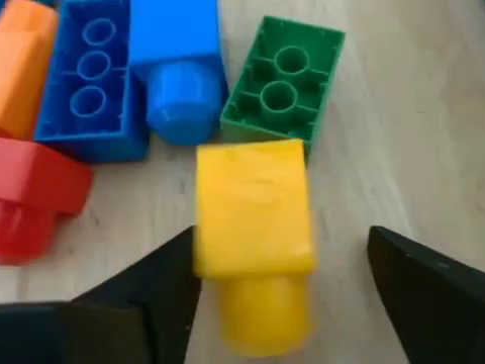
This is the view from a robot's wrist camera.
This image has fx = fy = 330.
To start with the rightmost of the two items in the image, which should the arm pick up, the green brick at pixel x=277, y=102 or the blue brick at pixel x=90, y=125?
the green brick
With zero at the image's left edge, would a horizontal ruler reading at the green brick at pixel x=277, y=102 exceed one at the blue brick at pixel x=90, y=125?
yes
